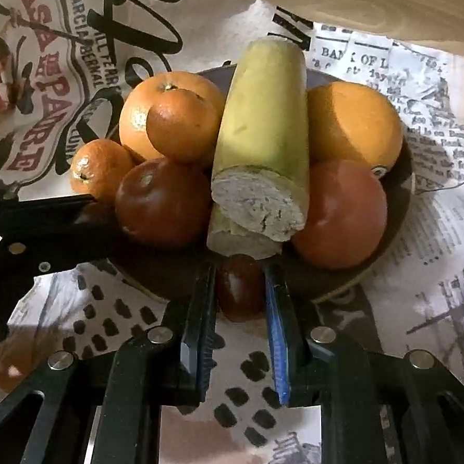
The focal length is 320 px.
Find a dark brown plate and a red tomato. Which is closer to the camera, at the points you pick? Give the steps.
Dark brown plate: at (166, 275), depth ~ 14.5 cm
Red tomato: at (342, 232), depth ~ 12.0 cm
Comparison: 12.0 < 14.5
Closer to the camera: red tomato
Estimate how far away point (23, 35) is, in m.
0.245
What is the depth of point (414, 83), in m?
0.239
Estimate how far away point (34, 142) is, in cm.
25.2
